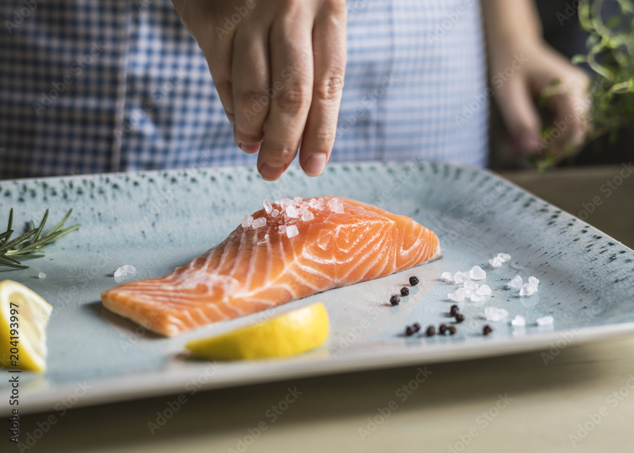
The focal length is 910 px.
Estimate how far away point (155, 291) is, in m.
0.434
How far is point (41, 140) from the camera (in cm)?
63.6
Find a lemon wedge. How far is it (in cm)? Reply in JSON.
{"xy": [269, 336], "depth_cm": 37.5}
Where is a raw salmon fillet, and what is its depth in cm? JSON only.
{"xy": [276, 262], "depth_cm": 45.5}
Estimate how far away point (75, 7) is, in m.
0.603
